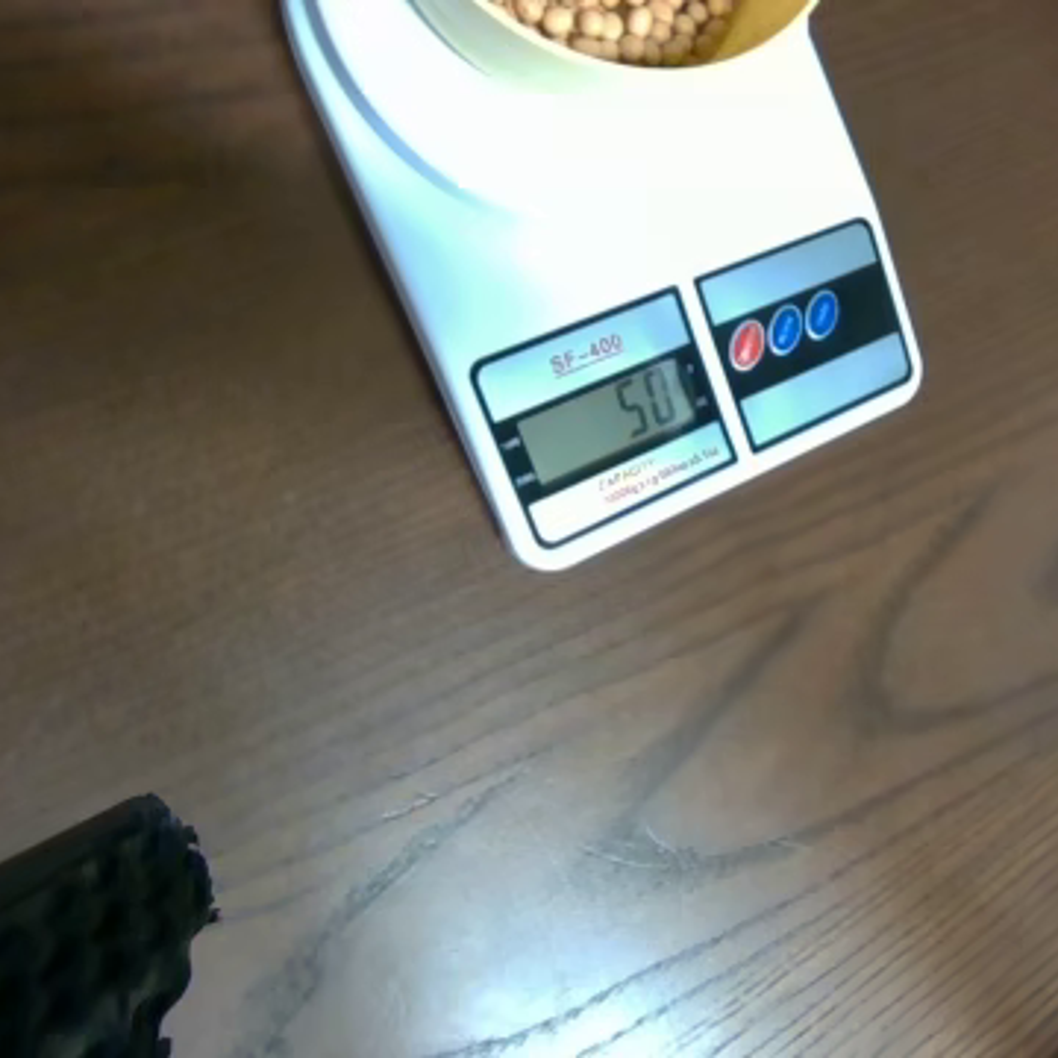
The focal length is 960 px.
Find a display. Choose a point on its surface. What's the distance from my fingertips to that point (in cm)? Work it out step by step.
Where the fingertips would meet: at (646, 867), depth ~ 9.5 cm
Display: at (630, 412), depth ~ 27.5 cm
Forward = object depth - fingertip depth = 27.5 - 9.5 = 18.0 cm
Right of the fingertips ~ -0.6 cm
Down from the fingertips ~ -6.7 cm
Total distance = sqrt(forward**2 + right**2 + down**2) = sqrt(18.0**2 + (-0.6)**2 + (-6.7)**2) = 19.2 cm
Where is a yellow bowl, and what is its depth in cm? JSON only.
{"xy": [506, 48], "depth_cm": 21.0}
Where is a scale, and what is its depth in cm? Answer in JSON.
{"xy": [630, 236], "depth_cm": 27.1}
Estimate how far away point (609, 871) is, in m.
0.285
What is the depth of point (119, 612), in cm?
23.9
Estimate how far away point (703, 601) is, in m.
0.300
